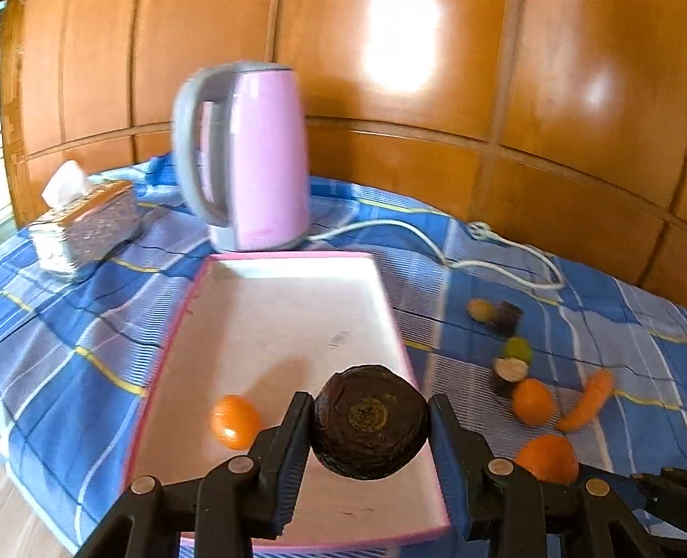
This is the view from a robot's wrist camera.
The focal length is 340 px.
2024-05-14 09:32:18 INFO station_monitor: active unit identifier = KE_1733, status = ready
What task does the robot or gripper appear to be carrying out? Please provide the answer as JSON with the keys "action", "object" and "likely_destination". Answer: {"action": "holding an item, apparently to pick and place it", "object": "dark, round, wrinkled item", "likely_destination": "white tray with a pink rim"}
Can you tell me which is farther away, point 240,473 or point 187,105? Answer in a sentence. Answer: Point 187,105 is more distant.
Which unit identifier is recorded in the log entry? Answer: The recorded unit identifier is KE_1733.
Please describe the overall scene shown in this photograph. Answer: A dark gripper holds a round, dark, wrinkled item above a white tray with a pink rim, which already contains an orange object. The tray rests on a blue checked cloth, with a pink and grey kettle and a tissue box behind it and several small produce-like items to the right. Glossy brown wooden panels form the background.
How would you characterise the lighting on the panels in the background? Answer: The lighting is bright and produces glaring reflections on the glossy panels.
